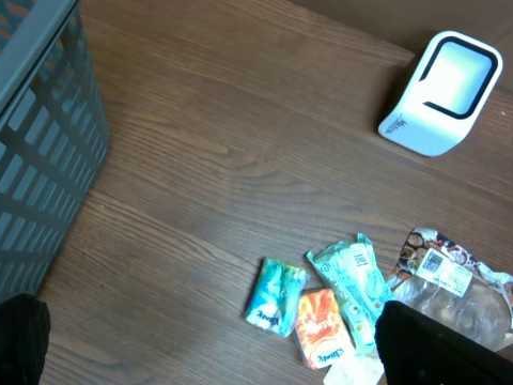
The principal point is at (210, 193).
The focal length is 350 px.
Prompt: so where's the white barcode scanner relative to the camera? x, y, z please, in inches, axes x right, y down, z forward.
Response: 10.3, -3.3, 16.2

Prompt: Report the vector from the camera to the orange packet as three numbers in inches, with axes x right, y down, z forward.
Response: 5.0, 6.5, 14.7

